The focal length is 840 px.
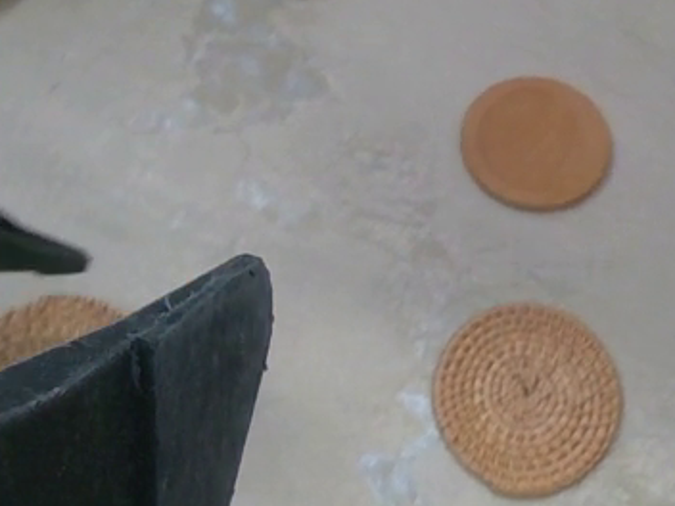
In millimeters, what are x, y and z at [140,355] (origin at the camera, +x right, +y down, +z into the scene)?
(-23, 12, 108)

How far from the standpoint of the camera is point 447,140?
49.6cm

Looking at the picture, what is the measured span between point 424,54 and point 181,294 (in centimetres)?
41.9

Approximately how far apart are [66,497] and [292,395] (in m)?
0.360

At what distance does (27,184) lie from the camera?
19.96 inches

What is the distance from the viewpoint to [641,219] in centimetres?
46.7

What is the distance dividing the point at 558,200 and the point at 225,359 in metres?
0.369

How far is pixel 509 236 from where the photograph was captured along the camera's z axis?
471 millimetres

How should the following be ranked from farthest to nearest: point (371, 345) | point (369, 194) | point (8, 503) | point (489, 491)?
1. point (369, 194)
2. point (371, 345)
3. point (489, 491)
4. point (8, 503)

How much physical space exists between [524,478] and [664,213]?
17.4 centimetres

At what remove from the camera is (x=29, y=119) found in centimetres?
52.3

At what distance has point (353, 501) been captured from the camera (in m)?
0.428

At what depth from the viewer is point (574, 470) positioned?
16.35 inches

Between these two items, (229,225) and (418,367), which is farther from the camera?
(229,225)

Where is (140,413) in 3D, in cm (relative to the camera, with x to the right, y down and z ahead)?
(-2.2, 1.9, 10.8)

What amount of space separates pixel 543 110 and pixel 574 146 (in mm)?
30

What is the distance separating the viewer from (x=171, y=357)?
0.115 meters

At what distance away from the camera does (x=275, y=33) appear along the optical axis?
53.3 centimetres

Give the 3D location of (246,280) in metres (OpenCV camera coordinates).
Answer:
(-0.014, 0.004, 0.143)

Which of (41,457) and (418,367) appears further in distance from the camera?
(418,367)

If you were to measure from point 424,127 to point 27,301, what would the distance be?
233mm

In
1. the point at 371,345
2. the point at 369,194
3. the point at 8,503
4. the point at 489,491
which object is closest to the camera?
the point at 8,503

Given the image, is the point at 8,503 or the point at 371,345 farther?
the point at 371,345
